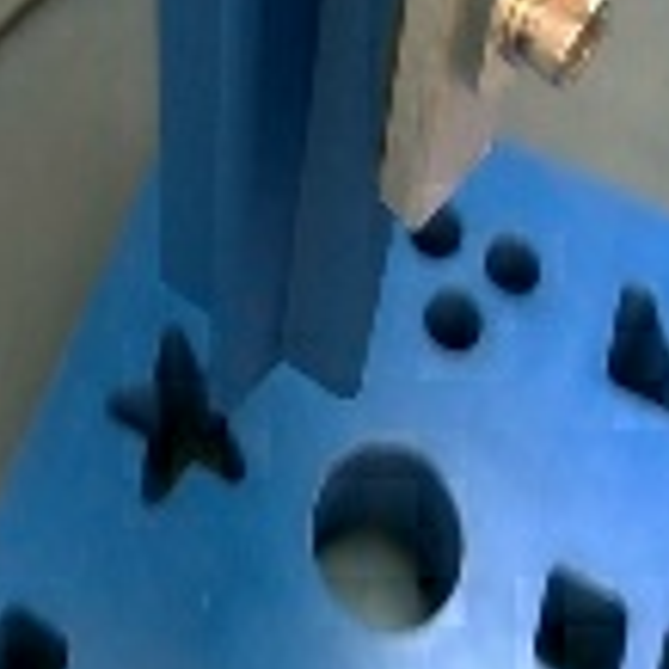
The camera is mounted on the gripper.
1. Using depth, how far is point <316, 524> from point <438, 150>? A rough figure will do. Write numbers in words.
eighteen centimetres
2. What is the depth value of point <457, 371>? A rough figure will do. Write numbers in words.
thirty centimetres
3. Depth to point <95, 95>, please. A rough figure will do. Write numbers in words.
forty centimetres
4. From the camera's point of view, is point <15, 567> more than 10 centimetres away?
yes
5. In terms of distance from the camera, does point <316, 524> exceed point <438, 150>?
yes
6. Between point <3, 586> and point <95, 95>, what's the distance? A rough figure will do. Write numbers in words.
eighteen centimetres
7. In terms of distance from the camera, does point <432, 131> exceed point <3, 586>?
no
